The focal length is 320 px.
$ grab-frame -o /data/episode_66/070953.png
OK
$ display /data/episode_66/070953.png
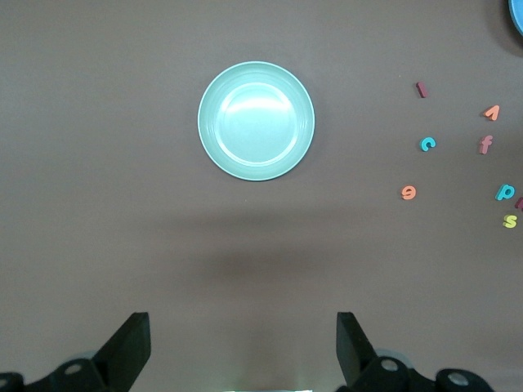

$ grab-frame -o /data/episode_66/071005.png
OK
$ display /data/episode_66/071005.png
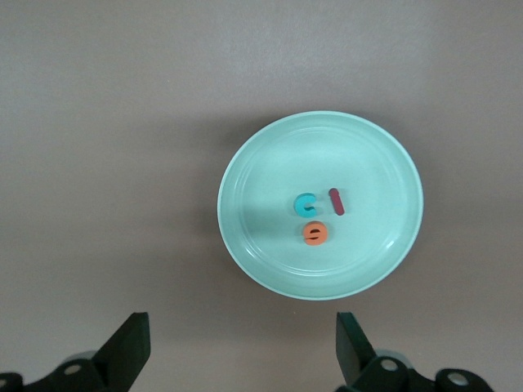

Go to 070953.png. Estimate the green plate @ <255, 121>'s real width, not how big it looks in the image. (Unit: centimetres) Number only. 19.7
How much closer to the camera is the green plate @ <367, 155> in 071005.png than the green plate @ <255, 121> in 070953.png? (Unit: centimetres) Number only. 24.7
